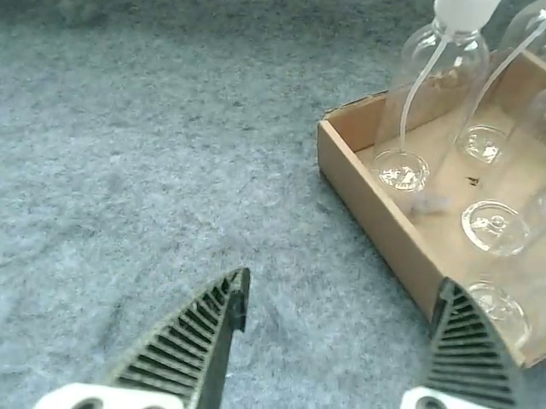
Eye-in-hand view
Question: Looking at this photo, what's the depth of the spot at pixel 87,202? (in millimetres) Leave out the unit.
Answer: 244

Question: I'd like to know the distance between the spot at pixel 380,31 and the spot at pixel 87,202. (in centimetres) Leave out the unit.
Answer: 27.8

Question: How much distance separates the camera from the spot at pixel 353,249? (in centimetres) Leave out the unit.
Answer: 22.1

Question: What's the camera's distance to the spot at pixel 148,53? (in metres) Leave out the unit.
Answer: 0.333

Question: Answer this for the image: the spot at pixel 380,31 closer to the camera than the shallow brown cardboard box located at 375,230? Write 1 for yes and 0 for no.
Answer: 0

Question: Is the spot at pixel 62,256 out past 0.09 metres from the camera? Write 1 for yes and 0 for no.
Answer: 1

